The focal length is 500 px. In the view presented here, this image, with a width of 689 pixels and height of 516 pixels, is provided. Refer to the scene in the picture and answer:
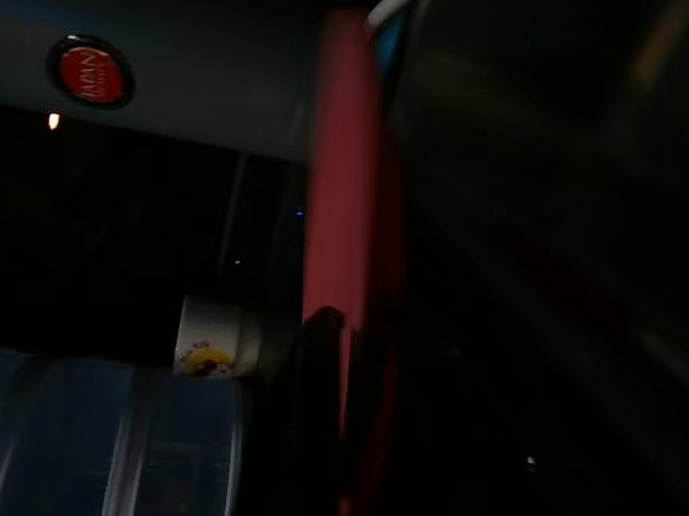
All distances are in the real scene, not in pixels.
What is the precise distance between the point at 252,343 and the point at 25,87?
1.010 feet

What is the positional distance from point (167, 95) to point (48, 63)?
0.211 feet

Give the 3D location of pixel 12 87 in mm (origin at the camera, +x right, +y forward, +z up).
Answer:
(-192, 284, 99)

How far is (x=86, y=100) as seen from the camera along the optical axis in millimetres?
292

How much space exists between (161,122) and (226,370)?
0.280m

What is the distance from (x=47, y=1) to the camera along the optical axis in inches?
10.32

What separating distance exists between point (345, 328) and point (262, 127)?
0.258 m

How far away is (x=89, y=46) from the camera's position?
0.901ft

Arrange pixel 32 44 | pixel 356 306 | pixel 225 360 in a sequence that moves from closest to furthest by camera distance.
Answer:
pixel 356 306 → pixel 32 44 → pixel 225 360

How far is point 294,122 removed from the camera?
0.319 metres

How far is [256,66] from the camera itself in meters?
0.301

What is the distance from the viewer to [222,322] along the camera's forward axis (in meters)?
0.509

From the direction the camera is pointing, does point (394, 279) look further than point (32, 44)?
No

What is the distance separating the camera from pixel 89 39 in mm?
273

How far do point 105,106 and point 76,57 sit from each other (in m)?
0.031

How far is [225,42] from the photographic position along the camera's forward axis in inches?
11.58

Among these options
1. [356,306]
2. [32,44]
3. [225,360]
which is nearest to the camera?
[356,306]

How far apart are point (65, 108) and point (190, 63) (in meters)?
0.082

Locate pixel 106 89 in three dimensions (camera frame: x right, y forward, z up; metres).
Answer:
(-0.140, 0.289, 0.099)

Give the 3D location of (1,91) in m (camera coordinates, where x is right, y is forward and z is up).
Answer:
(-0.200, 0.286, 0.097)

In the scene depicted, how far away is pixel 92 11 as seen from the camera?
0.884 ft

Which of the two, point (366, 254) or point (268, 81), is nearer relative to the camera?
point (366, 254)
